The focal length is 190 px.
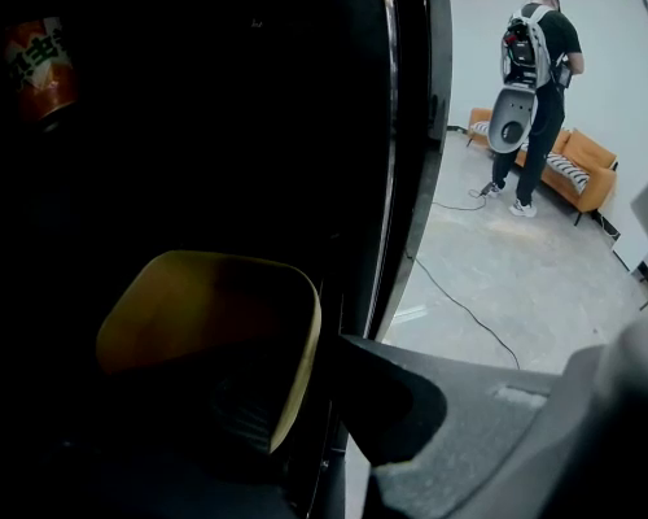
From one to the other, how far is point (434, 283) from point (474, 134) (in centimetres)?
247.0

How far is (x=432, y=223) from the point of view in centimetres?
119.2

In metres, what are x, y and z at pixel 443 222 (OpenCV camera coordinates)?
(0.792, -0.229, 1.187)

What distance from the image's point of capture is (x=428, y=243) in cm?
108.2

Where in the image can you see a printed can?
(39,69)

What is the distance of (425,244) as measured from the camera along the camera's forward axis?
1.076m

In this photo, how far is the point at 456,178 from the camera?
156.4 cm

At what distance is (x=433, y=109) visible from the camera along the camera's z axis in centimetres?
12.7

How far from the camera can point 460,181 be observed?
1522mm

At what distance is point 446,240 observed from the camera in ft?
3.536

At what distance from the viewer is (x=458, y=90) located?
2.173 meters

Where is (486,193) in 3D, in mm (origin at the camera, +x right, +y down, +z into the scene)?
(1385, -516, 1368)
